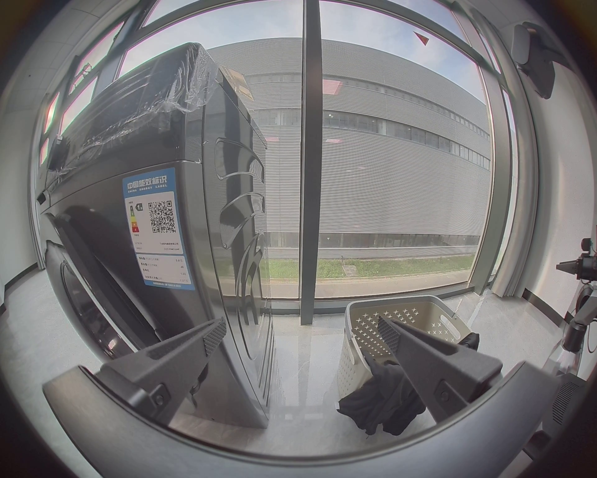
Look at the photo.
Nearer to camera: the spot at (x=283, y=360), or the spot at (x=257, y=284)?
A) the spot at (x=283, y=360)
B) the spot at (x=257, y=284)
B) the spot at (x=257, y=284)
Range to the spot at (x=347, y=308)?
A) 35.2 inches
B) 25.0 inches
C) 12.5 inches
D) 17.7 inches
D) 17.7 inches
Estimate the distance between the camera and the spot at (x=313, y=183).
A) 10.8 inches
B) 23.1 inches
B) 23.1 inches
